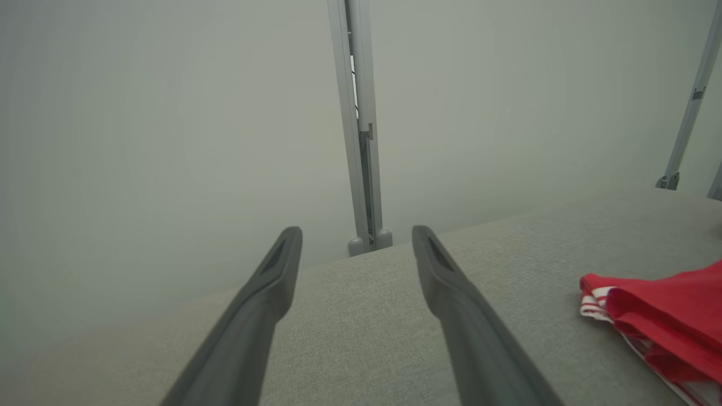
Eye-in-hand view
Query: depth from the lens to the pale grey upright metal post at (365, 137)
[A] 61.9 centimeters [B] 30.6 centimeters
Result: [A]
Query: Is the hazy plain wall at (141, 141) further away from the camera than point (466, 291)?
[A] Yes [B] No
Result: [A]
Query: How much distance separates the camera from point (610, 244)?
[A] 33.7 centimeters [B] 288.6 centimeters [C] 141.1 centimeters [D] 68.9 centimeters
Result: [A]
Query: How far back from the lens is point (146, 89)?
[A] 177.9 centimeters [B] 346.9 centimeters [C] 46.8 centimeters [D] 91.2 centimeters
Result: [C]
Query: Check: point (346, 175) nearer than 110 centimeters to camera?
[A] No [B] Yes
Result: [B]
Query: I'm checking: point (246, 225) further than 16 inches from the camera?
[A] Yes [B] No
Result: [A]
